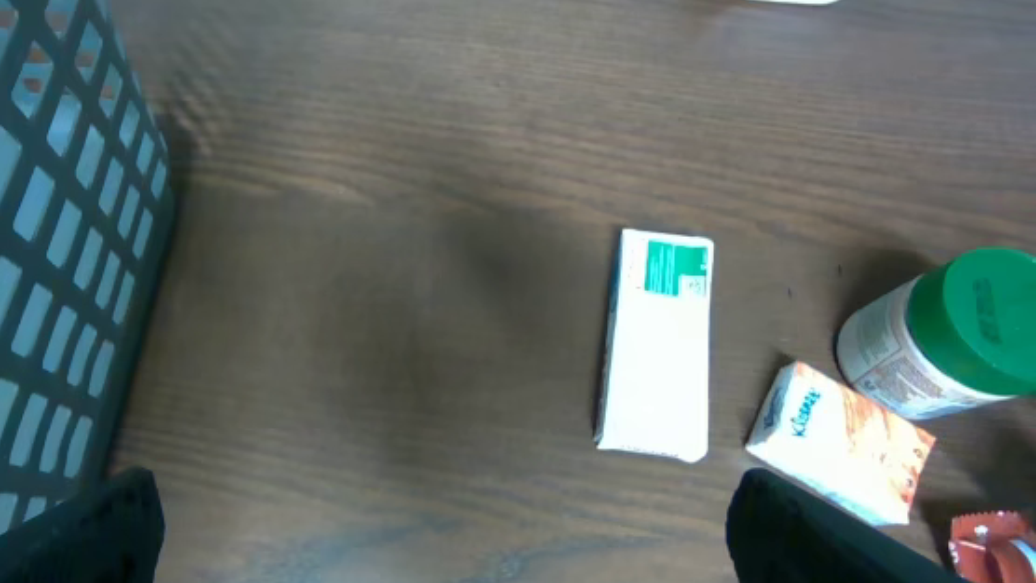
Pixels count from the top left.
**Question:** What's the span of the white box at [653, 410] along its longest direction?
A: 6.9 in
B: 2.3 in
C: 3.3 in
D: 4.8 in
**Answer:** D

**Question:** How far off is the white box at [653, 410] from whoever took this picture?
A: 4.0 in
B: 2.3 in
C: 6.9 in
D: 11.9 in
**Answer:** D

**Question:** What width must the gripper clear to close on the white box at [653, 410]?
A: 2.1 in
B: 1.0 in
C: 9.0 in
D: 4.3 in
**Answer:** A

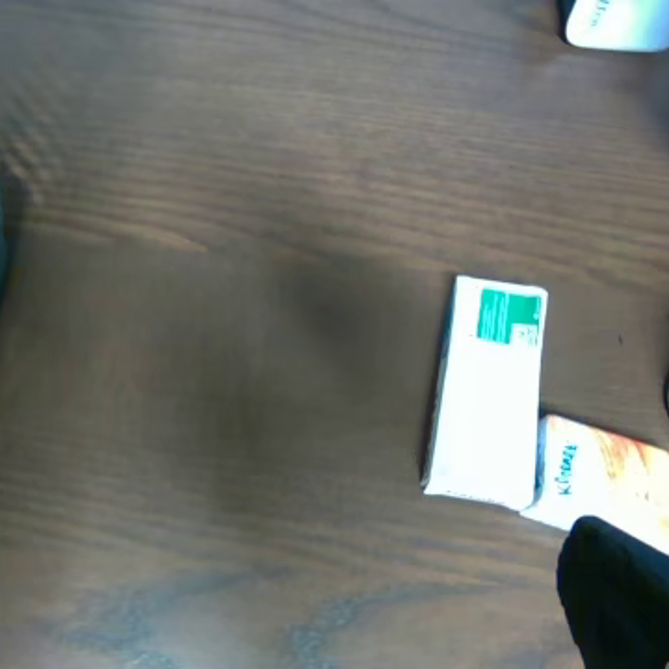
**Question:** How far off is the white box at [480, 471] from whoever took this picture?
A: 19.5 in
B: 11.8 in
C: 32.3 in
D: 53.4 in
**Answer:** B

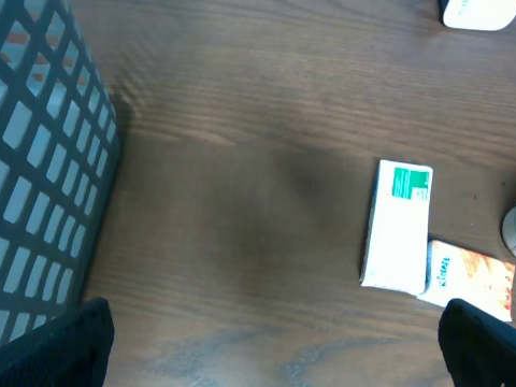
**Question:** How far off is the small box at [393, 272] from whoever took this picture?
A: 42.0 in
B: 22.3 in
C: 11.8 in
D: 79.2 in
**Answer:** C

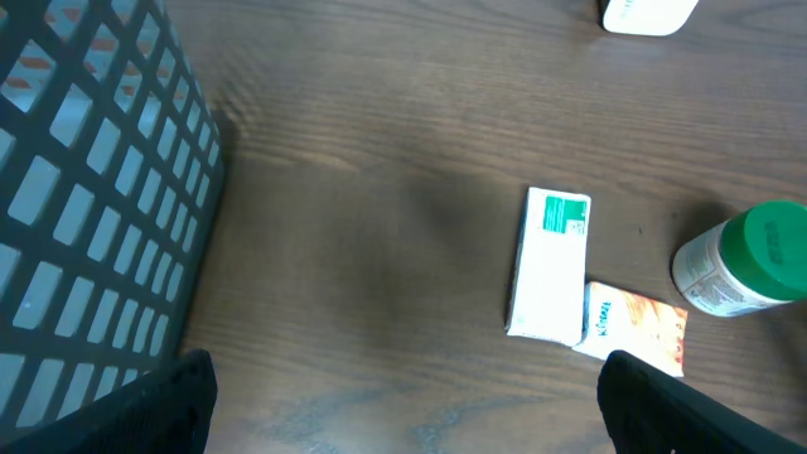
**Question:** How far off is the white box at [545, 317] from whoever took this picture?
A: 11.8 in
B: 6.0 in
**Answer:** A

